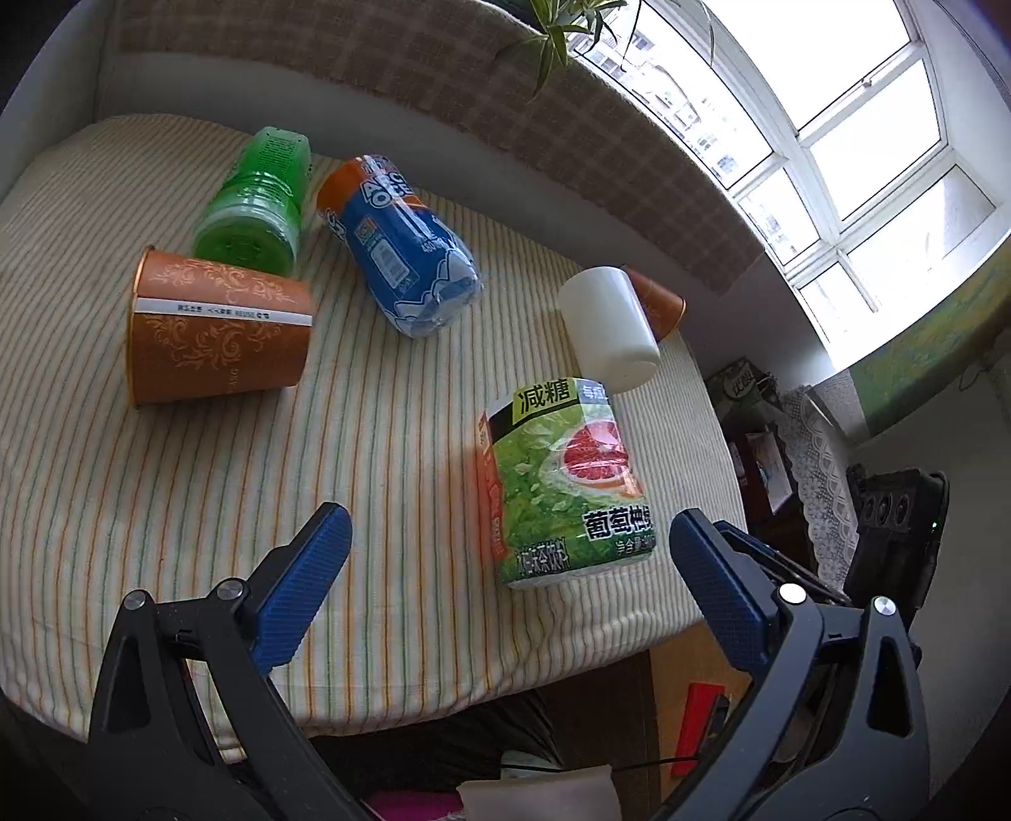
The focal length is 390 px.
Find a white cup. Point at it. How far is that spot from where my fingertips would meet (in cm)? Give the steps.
Where the fingertips would meet: pixel (505, 501), depth: about 13.1 cm
White cup: pixel (612, 340), depth: about 30.0 cm
Forward = object depth - fingertip depth = 30.0 - 13.1 = 16.9 cm
Right of the fingertips: about 8.5 cm
Down from the fingertips: about -8.2 cm
Distance = sqrt(forward^2 + right^2 + down^2) = sqrt(16.9^2 + 8.5^2 + (-8.2)^2) = 20.6 cm
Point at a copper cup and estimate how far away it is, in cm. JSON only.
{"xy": [208, 329], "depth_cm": 11.7}
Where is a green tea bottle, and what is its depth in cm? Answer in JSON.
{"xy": [251, 226], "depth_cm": 14.8}
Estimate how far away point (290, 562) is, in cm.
7.5
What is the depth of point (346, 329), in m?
0.222
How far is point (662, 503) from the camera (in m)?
0.332
